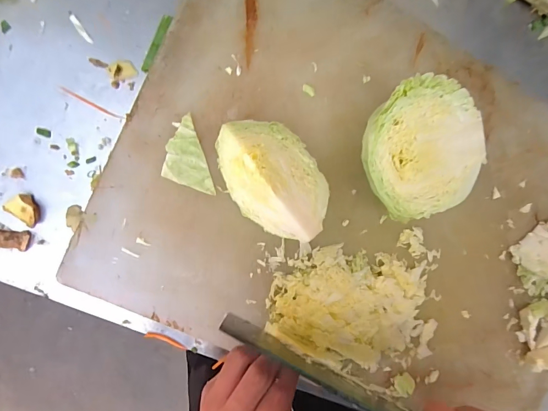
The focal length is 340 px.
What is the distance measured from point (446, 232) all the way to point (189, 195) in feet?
0.90

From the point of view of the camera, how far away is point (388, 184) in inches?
11.70

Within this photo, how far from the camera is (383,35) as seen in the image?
33.2cm

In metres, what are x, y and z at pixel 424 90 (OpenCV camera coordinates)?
(0.125, -0.095, 0.286)

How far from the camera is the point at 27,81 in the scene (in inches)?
12.24

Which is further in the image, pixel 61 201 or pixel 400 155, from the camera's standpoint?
pixel 61 201

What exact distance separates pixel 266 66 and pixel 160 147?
0.411 ft

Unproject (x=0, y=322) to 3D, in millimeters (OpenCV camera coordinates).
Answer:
(-907, 388, 1138)

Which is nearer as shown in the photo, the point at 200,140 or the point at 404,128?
the point at 404,128

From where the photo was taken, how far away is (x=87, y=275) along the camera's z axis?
32.8 cm

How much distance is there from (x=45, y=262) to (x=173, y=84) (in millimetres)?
217

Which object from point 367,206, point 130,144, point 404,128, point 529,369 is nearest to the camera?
point 404,128

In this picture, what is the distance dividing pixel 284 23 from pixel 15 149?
0.906 ft

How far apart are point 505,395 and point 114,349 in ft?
3.78

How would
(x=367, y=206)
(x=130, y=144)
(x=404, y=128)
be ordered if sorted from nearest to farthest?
(x=404, y=128) < (x=130, y=144) < (x=367, y=206)

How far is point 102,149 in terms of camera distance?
0.33 meters

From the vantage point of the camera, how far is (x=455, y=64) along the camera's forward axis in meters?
0.35

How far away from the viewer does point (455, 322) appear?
38.5 cm

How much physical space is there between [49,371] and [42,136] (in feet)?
3.89

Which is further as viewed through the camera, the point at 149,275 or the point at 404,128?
the point at 149,275

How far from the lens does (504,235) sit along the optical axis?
38.3cm

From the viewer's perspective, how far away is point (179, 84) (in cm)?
31.6

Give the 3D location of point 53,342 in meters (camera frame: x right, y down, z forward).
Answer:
(-0.741, 0.460, 1.155)
